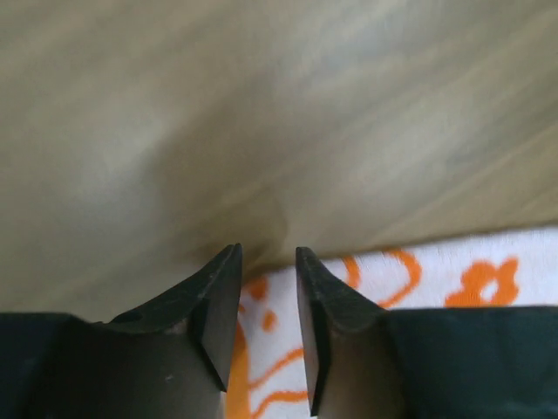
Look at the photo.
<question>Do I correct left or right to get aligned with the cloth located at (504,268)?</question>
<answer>right</answer>
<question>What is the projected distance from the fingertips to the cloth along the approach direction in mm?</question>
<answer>19 millimeters</answer>
